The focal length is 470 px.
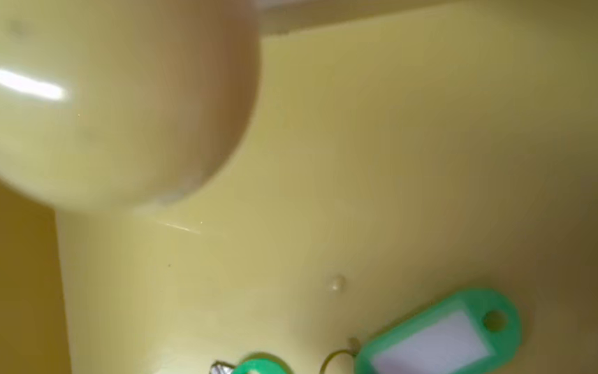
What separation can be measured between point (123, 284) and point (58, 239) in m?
0.028

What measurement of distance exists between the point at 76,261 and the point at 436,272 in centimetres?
11.8

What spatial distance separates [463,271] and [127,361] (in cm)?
11.0

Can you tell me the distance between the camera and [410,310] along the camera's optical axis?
129mm

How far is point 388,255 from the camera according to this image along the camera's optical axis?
132mm

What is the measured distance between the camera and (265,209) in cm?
14.3

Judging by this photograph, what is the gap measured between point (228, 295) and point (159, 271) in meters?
0.024

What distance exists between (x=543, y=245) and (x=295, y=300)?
7.1cm

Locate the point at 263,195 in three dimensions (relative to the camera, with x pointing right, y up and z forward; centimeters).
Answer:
(-1.0, -0.3, 14.4)

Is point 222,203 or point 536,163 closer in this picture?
point 536,163

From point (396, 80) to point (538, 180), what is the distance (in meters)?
0.046

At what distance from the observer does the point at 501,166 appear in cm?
12.7

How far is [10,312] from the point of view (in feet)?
0.450

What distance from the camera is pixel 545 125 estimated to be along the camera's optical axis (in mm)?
124

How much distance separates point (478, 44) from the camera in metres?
0.130

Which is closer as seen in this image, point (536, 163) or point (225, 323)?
point (536, 163)

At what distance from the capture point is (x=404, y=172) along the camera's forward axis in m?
0.133

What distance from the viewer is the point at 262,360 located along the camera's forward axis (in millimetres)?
137

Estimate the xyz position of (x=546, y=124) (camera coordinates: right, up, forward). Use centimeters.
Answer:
(6.6, 1.5, 12.4)

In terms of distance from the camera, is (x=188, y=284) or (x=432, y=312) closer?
(x=432, y=312)

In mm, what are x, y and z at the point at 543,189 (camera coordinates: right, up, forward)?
(66, -1, 124)
